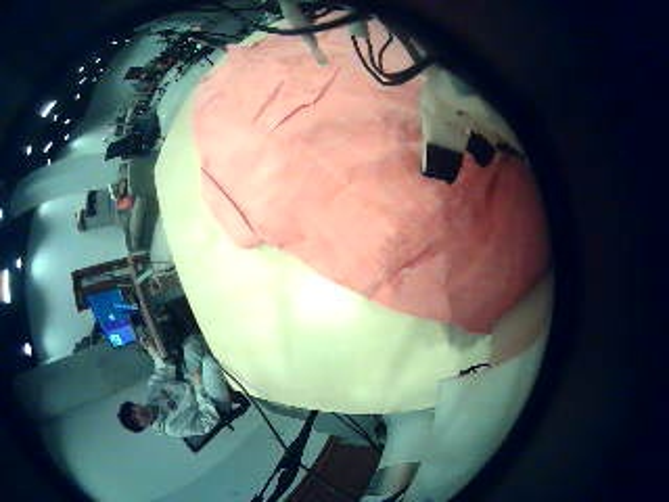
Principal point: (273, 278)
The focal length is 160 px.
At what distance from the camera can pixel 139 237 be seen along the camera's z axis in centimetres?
291.6

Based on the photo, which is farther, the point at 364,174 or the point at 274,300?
the point at 274,300

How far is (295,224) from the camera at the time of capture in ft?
0.483

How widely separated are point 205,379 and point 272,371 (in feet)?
3.260

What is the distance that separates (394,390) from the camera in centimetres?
13.2

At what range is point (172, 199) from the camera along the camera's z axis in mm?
327

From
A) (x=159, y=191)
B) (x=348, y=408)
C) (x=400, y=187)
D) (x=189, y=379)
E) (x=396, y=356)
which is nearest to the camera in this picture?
(x=400, y=187)

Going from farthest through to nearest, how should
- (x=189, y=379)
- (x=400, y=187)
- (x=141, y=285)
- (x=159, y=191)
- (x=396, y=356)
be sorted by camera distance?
1. (x=189, y=379)
2. (x=141, y=285)
3. (x=159, y=191)
4. (x=396, y=356)
5. (x=400, y=187)

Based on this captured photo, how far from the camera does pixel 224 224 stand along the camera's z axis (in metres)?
0.186

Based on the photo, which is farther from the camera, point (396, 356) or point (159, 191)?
point (159, 191)

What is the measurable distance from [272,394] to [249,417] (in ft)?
6.373

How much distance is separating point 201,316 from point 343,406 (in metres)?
0.352

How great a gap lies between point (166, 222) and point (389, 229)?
19.76 inches

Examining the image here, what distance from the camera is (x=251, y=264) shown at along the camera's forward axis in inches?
8.43

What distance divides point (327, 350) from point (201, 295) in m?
0.281

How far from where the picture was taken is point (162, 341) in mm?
821

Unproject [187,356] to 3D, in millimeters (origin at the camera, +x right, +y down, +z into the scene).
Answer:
(-721, 656, 1121)

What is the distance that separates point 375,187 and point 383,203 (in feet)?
0.052

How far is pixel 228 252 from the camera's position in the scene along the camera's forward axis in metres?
0.237

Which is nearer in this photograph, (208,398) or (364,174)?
(364,174)

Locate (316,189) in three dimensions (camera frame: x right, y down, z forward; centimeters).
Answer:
(3.9, -8.1, 12.8)

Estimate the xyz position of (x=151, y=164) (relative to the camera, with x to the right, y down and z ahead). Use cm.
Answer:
(-235.8, -221.4, 206.9)

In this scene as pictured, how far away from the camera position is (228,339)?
1.019 ft
